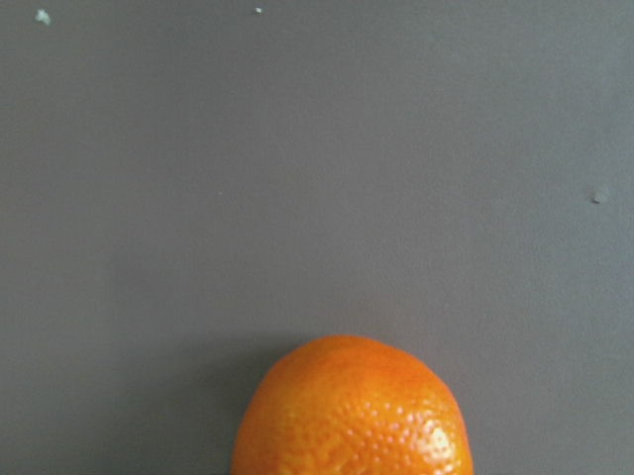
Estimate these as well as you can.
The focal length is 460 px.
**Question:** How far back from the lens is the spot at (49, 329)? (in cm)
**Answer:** approx. 17.8cm

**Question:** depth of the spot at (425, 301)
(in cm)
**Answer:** approx. 17.0cm

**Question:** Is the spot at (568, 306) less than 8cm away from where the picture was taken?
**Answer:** no

